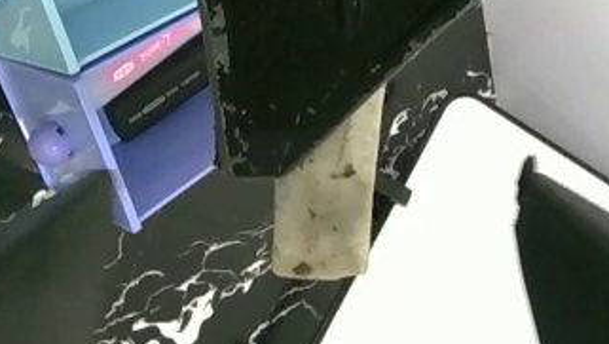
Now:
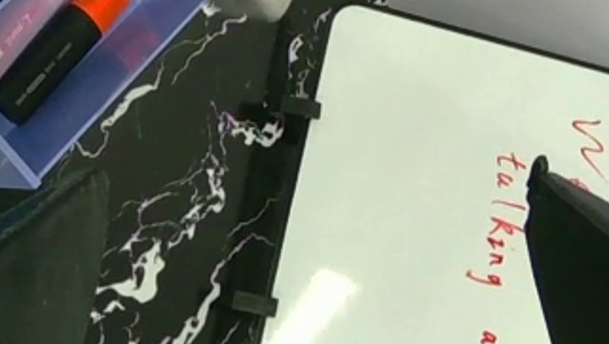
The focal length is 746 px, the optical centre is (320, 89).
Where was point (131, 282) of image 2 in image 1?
[176, 324]
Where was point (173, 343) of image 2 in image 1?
out of view
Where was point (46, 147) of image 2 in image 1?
[152, 184]
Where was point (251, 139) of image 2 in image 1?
hidden
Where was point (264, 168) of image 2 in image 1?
hidden
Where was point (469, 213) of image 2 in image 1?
out of view
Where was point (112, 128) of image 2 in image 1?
hidden
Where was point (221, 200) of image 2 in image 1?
hidden
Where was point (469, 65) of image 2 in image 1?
hidden
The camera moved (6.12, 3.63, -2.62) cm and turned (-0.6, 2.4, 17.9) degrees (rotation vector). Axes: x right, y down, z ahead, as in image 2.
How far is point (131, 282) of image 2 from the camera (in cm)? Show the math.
Same point in image 1: (176, 324)
Lens distortion: small
With the camera's turn undone = (176, 324) rotated by (0.6, -2.4, -17.9) degrees = (223, 355)
Disparity in x = 223 - 131 = 92 px
Pixels from centre = 223 - 320 = -97 px
Depth = (focal length * move right - pixels from centre * move ahead) / disparity = (746 * 6.12 - (-97) * (-2.62)) / 92 = (4565.52 - 254.14) / 92 = 4311.38 / 92 = 46.9 cm
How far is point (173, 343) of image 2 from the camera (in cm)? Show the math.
Same point in image 1: out of view, so can't triangulate
Depth by eye ~ 48.3 cm
